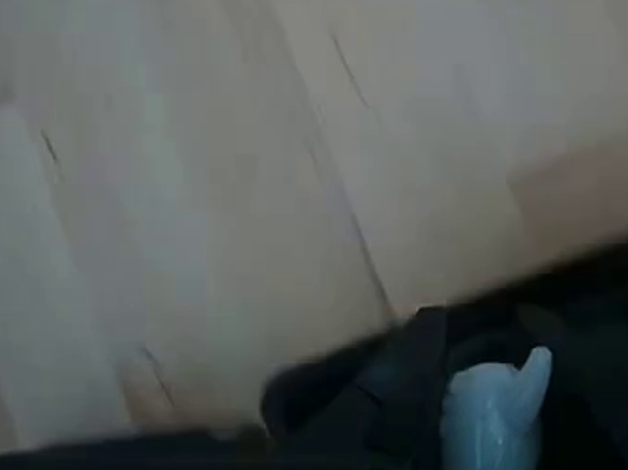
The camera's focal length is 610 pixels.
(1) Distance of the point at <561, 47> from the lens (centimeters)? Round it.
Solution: Approx. 16 cm
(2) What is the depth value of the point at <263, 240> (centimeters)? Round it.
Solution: Approx. 19 cm
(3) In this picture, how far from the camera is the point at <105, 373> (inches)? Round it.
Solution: Approx. 8 in
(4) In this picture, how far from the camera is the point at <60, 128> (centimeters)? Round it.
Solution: Approx. 21 cm
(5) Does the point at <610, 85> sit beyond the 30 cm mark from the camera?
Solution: No
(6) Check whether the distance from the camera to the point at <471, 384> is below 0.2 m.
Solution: Yes
